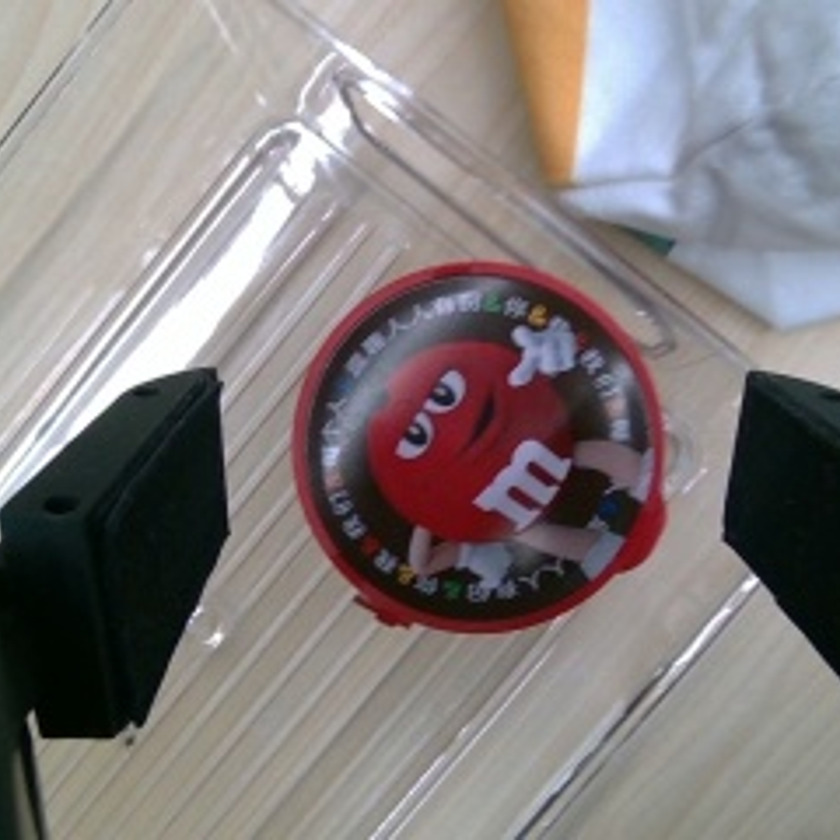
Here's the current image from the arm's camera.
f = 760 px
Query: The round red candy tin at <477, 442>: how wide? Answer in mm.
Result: My estimate is 63 mm.
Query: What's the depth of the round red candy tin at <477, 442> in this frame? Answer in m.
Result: Approximately 0.13 m.
